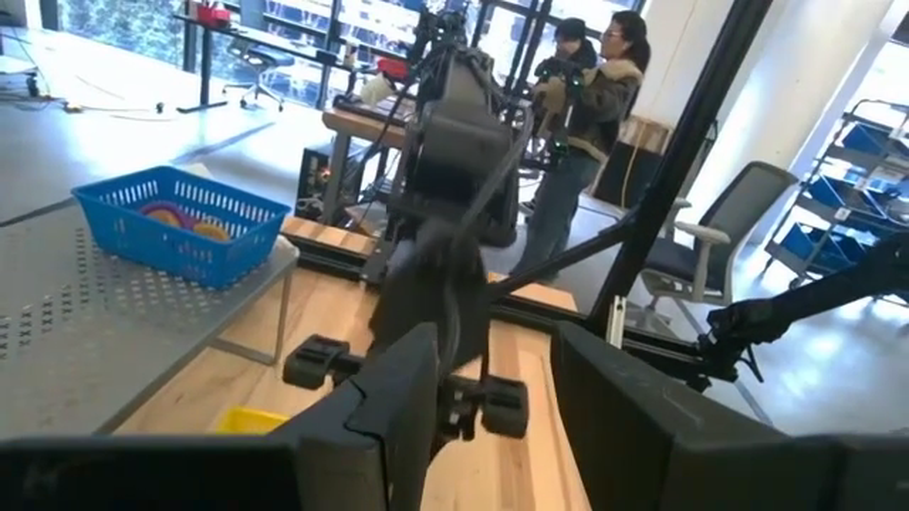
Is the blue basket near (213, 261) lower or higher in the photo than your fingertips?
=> higher
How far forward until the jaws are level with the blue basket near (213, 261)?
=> 280 mm
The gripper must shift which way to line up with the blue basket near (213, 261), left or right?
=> left
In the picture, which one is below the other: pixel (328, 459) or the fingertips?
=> pixel (328, 459)
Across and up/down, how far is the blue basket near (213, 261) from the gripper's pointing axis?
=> left 225 mm, down 83 mm
